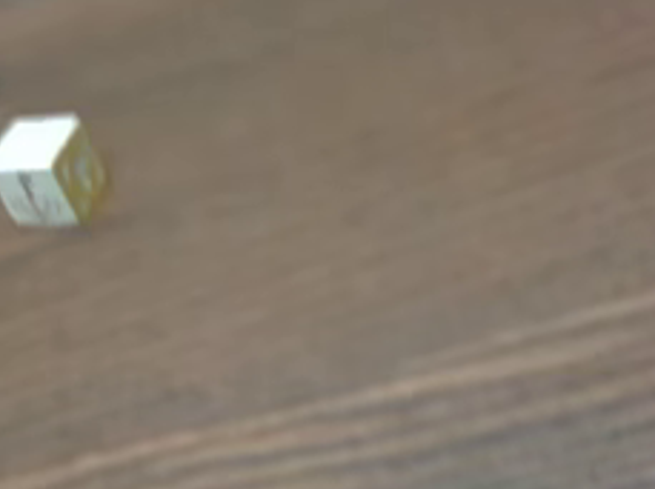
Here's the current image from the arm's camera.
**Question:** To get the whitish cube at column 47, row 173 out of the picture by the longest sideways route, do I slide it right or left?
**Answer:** Right.

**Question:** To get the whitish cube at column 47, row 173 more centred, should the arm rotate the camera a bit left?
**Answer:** Yes.

